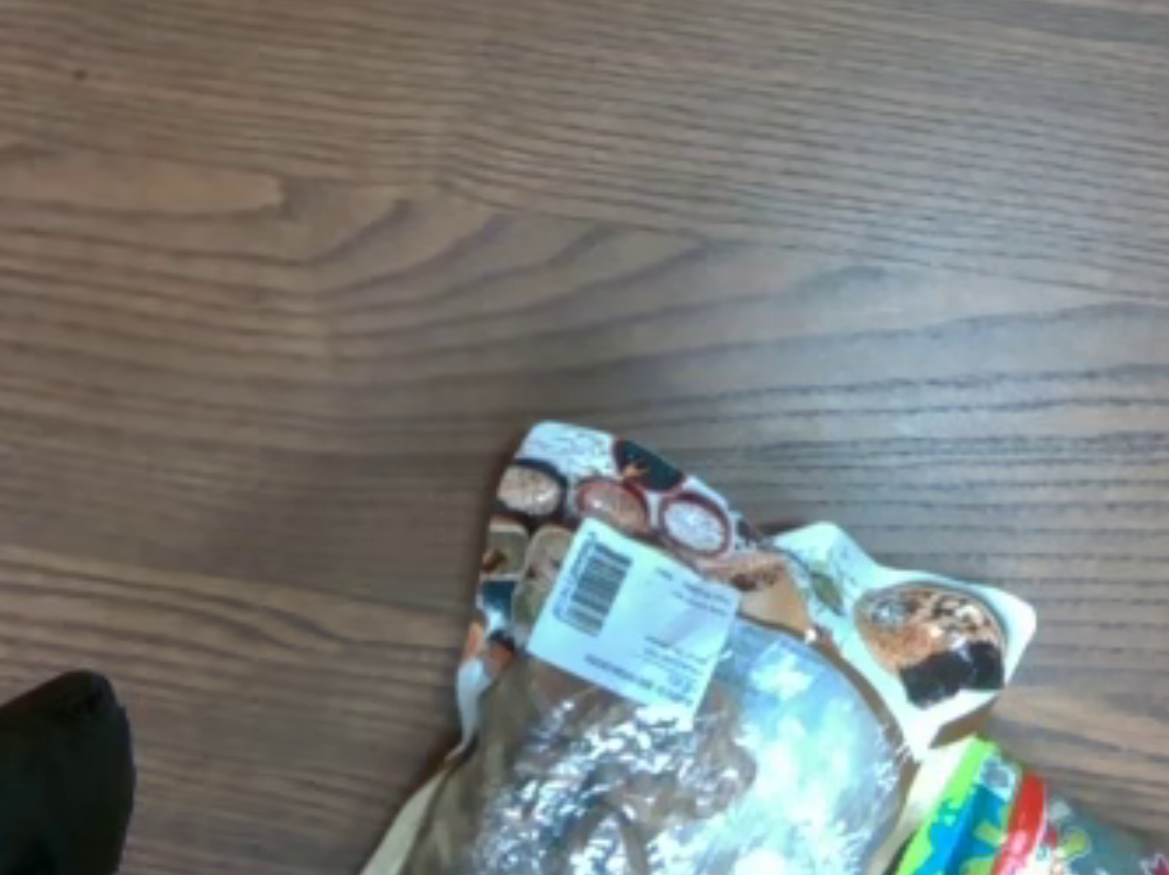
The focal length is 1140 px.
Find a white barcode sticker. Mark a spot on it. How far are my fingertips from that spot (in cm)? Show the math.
Where the fingertips would meet: pixel (704, 742), depth: about 9.5 cm
White barcode sticker: pixel (631, 628), depth: about 30.5 cm
Ahead = object depth - fingertip depth = 30.5 - 9.5 = 21.0 cm
Right of the fingertips: about -2.2 cm
Down from the fingertips: about 4.4 cm
Distance = sqrt(ahead^2 + right^2 + down^2) = sqrt(21.0^2 + (-2.2)^2 + 4.4^2) = 21.6 cm
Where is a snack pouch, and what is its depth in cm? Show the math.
Pixel: (733, 684)
Opposite edges: (460, 700), (882, 870)
Size in pixels = sqrt((882 - 460)^2 + (870 - 700)^2) = 455 px
Physical size: about 12.6 cm
Depth = focal length * physical size / size in pixels = 1140 * 12.6 / 455 = 31.6 cm
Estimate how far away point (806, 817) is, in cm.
30.4
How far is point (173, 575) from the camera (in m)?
0.340
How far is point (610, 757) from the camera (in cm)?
30.0
